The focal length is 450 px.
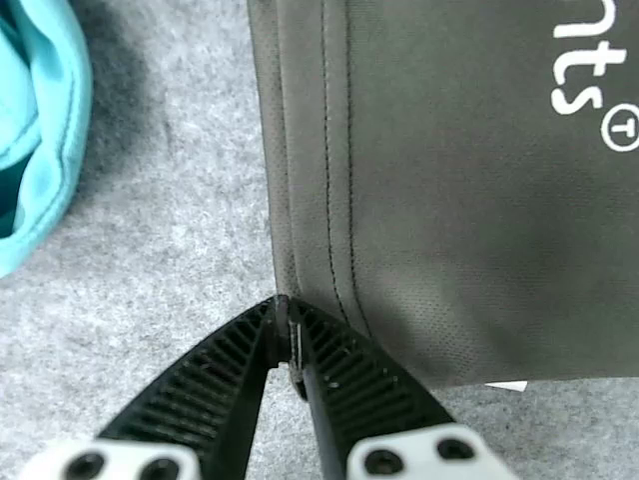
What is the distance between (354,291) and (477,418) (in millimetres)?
75

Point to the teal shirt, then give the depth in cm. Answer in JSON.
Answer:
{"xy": [40, 130], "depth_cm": 11.0}

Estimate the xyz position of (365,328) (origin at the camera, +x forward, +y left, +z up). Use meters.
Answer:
(0.137, -0.017, -0.028)

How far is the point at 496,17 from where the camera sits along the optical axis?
10.8 centimetres

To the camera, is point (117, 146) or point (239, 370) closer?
point (239, 370)

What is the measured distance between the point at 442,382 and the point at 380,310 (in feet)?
0.105

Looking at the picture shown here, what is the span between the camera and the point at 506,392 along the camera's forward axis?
0.160 metres

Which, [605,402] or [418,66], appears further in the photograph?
[605,402]

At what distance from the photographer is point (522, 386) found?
0.159m

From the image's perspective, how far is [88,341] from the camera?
0.501 feet

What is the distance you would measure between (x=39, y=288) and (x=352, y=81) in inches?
4.55

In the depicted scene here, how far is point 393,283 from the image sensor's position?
0.434 ft

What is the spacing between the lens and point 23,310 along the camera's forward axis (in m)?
0.148

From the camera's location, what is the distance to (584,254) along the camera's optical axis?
127mm

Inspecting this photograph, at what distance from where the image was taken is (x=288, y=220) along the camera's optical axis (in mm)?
129

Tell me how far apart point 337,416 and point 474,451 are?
24 millimetres

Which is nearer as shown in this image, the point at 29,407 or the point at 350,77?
the point at 350,77

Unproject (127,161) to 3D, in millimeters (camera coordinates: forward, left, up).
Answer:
(130, 51, 21)
